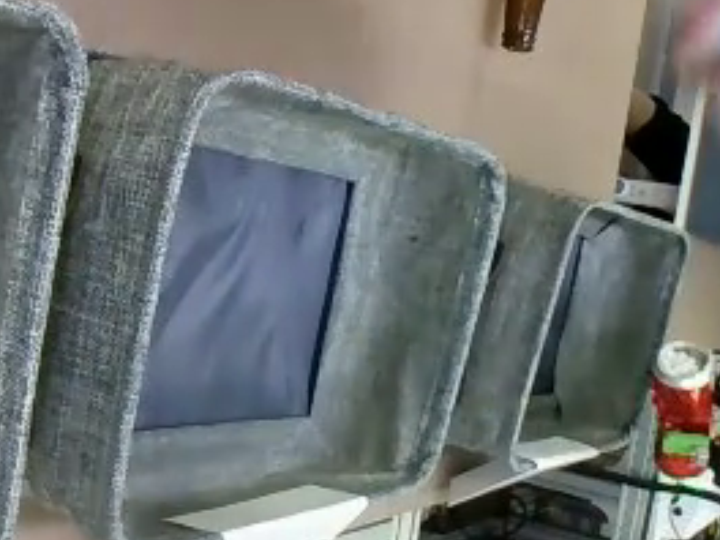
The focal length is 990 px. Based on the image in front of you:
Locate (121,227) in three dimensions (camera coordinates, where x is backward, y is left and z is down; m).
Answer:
(-0.405, 0.099, -0.019)

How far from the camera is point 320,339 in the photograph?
64.9 centimetres

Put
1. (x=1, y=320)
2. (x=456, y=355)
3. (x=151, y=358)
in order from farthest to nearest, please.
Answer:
(x=456, y=355) → (x=151, y=358) → (x=1, y=320)

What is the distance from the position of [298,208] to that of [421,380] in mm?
141

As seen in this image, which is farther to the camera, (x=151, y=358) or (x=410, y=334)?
(x=410, y=334)

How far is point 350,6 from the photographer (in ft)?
2.068

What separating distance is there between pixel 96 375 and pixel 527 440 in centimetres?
57.6

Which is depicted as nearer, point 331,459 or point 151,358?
point 151,358

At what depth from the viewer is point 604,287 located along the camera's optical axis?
97.6cm

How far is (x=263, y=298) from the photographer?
1.959ft

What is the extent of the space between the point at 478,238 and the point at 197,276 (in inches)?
7.29

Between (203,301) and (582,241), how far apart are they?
1.712 feet

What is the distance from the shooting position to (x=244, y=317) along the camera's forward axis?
1.917 ft

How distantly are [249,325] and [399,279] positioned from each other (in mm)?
115

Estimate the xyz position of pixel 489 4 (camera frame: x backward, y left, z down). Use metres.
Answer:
(-0.769, -0.100, -0.214)

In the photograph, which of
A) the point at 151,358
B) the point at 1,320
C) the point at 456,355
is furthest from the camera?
the point at 456,355

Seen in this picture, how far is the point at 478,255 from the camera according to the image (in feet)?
2.049

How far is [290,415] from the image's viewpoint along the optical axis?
63.6cm

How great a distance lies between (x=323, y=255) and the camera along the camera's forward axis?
0.635m

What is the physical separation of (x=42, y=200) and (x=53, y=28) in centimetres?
6.2

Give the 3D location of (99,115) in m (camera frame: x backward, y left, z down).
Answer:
(-0.422, 0.114, -0.069)

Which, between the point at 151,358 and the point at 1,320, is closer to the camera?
the point at 1,320

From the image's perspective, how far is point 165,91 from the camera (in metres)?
0.406
